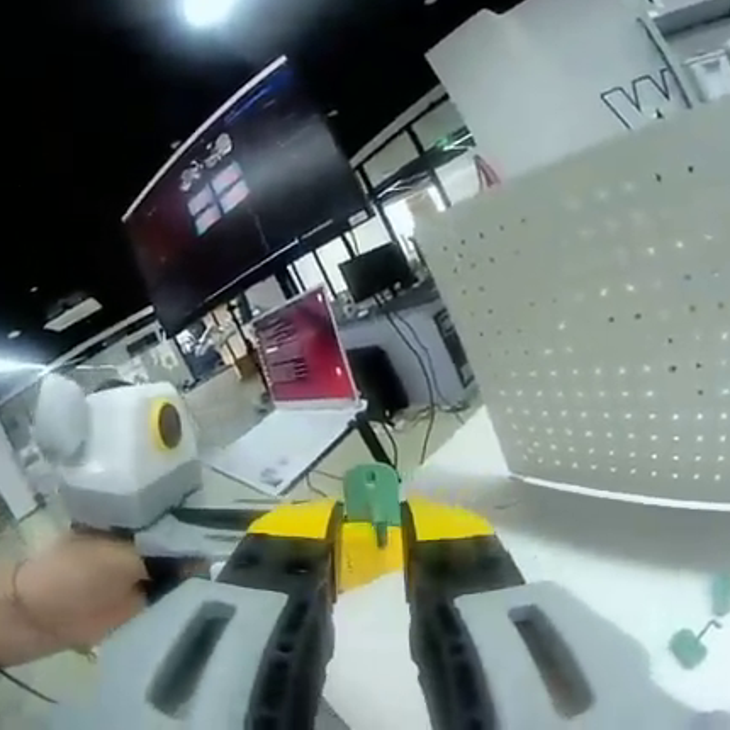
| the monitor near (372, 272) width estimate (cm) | 38 |
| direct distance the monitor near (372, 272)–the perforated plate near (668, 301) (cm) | 284 |
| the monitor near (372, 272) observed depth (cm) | 300 |
